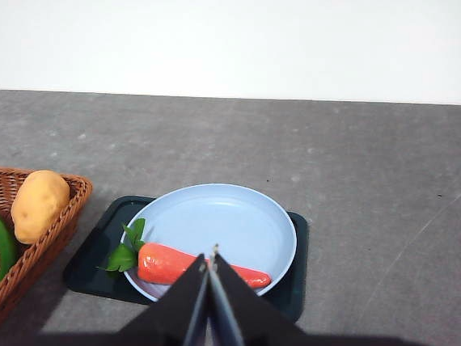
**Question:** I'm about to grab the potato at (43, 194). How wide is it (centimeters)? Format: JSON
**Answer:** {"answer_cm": 5.6}

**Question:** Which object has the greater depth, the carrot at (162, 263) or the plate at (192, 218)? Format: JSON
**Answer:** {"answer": "plate"}

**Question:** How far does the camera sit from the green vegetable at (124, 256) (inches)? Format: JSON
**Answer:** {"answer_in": 15.3}

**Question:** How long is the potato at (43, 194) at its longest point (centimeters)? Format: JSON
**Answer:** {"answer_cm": 8.3}

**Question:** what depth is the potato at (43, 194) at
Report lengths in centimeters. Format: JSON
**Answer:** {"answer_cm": 42.2}

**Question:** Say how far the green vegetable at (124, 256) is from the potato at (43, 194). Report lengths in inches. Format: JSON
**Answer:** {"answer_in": 4.9}

